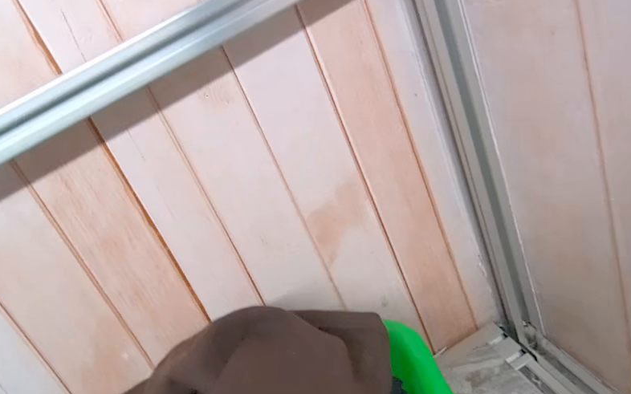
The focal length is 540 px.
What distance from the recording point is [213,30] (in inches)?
16.19

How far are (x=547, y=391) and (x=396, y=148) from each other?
9.76 inches

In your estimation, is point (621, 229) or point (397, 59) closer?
point (621, 229)

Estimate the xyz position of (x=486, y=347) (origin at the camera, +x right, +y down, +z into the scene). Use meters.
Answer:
(0.171, 0.143, 0.532)

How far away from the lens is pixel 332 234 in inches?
20.10

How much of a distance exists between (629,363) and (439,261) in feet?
0.616

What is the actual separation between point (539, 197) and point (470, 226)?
93 mm

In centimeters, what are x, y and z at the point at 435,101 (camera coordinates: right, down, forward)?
(10.9, -8.1, 50.2)

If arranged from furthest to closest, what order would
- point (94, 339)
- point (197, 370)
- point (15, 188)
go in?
1. point (94, 339)
2. point (15, 188)
3. point (197, 370)

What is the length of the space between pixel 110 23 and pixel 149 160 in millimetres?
101

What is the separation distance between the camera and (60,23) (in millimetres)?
410

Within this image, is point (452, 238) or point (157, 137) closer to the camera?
point (157, 137)

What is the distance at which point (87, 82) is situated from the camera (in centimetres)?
40.0

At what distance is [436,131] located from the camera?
1.685ft

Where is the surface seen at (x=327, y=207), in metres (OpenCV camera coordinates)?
(0.010, 0.011, 0.503)

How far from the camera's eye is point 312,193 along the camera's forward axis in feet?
1.625

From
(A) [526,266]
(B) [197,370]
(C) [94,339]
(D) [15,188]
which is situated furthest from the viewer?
(A) [526,266]

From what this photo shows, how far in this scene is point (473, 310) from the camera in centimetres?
57.8

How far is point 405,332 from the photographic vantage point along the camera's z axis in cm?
44.4

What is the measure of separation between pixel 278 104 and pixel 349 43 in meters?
0.078

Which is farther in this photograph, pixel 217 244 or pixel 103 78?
pixel 217 244

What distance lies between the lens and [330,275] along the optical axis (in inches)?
20.50

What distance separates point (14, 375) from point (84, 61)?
0.259 metres
